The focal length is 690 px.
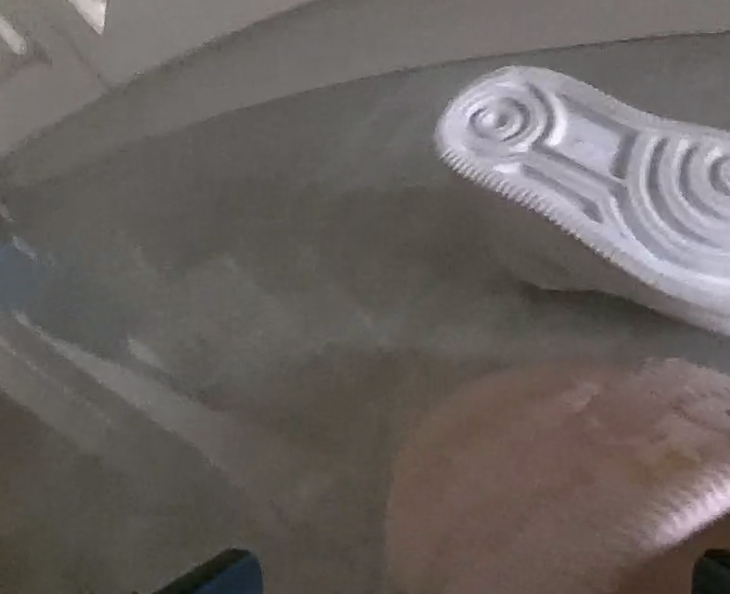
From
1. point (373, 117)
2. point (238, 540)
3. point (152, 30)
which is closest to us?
point (238, 540)

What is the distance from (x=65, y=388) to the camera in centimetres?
44.0

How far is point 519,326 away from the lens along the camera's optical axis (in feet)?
0.829

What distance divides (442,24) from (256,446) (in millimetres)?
267

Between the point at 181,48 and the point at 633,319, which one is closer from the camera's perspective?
the point at 633,319

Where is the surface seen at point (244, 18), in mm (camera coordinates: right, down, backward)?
(-90, -195, -450)

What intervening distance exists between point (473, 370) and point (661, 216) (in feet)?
0.307

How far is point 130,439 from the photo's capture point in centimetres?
35.5

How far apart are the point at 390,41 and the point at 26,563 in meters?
0.389

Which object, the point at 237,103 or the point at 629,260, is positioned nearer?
the point at 629,260

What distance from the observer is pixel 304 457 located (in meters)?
0.271

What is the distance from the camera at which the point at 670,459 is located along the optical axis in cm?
12.9

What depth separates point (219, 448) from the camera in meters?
0.306

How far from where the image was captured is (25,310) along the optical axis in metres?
0.597

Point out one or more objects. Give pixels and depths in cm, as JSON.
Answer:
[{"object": "white sneaker", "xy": [672, 207], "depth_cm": 18.7}, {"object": "pink slipper", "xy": [589, 493], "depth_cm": 13.5}]

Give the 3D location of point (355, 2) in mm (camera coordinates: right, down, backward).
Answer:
(-12, -188, -410)

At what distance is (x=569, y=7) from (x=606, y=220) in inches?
8.04

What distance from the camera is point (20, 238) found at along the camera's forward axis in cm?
77.3
